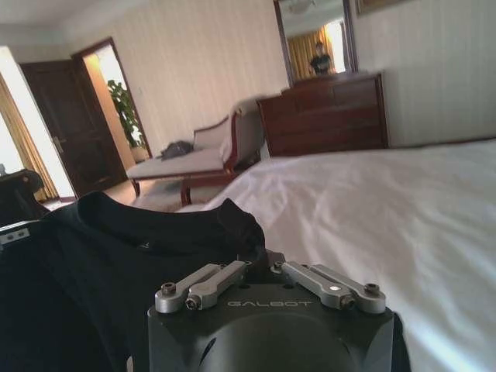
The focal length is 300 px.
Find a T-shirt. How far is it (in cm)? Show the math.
Position in the image: (321, 63)
Edge pixels: (310, 64), (330, 64)
Size in the image = 330 - 310 = 20 px
True size ≈ 20.1 cm
Depth = focal length × true size / size in the image = 300 × 20.1 / 20 = 301.5 cm
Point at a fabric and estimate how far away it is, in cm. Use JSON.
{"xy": [400, 220], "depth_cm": 75.7}
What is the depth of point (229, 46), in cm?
344.1
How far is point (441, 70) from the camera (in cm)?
268.6
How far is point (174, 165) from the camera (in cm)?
355.9
